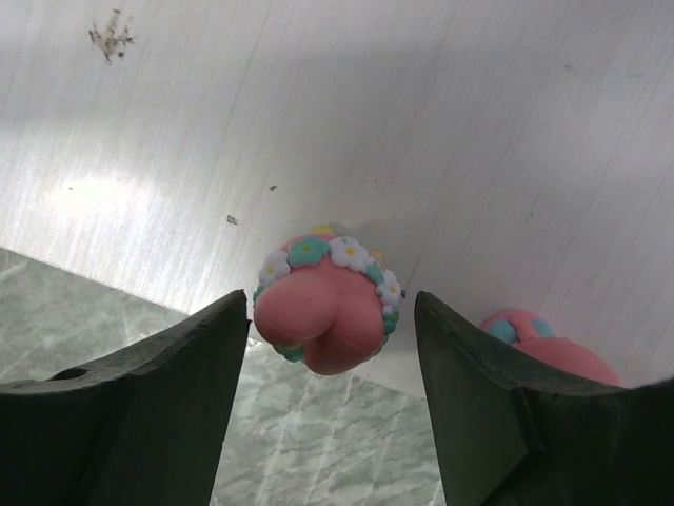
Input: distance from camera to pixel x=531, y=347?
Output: 14.0 cm
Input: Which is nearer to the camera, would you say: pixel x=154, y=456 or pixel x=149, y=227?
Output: pixel x=154, y=456
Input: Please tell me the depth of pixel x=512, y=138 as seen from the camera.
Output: 16.1 cm
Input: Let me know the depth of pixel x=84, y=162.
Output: 15.7 cm
